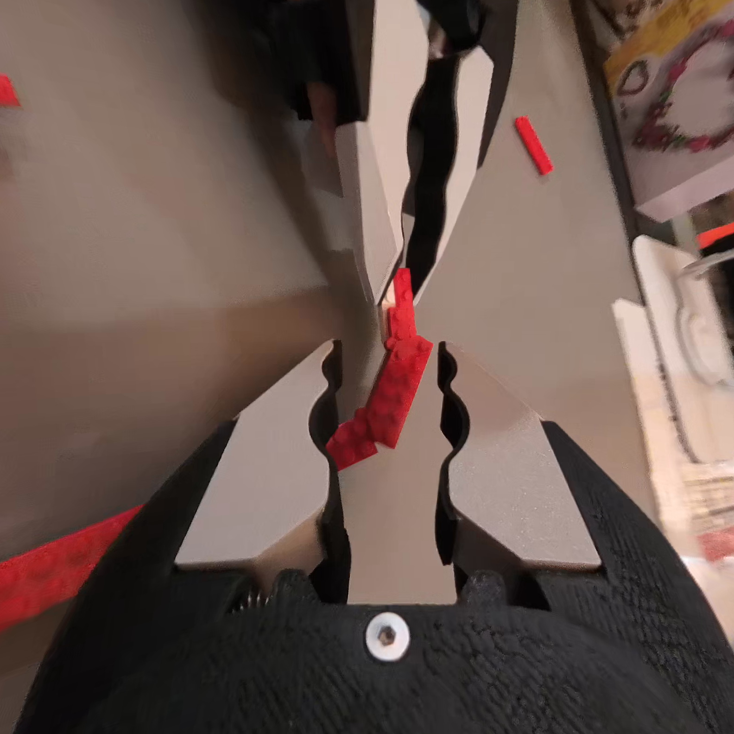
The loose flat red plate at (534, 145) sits 296 millimetres from the camera.
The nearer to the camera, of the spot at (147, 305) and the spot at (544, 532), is the spot at (544, 532).
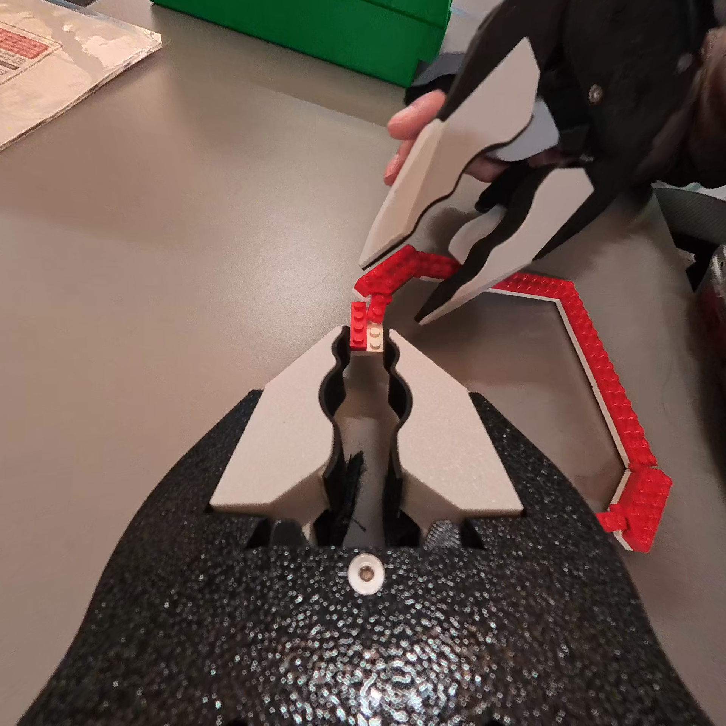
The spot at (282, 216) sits 208 millimetres from the camera.
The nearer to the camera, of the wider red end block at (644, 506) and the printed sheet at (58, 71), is the wider red end block.
